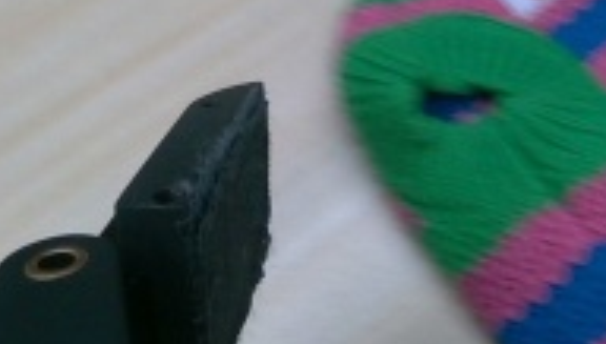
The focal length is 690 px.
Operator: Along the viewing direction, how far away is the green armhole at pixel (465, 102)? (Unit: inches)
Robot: 6.9 in
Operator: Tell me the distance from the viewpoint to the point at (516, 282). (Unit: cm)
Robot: 15.5 cm
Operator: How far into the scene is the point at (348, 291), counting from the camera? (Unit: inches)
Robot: 6.6 in
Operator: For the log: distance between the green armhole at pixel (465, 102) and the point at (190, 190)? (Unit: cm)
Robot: 11.5 cm
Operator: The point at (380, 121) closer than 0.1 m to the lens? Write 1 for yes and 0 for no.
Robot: 0
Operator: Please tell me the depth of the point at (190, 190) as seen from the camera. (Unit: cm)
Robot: 7.4 cm
